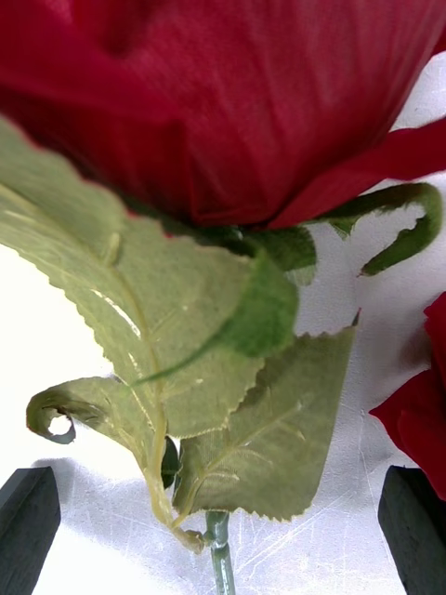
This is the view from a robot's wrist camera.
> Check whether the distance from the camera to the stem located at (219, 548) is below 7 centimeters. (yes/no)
no
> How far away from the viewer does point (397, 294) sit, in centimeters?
9.6 centimeters or so.
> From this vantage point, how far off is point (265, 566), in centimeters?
Somewhere near 11.9 centimeters.
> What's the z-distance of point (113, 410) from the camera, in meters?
Depth: 0.092 meters.
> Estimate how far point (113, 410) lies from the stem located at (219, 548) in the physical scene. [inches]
Approximately 2.3 inches.
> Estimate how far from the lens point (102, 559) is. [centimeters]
It's roughly 11.4 centimeters from the lens.
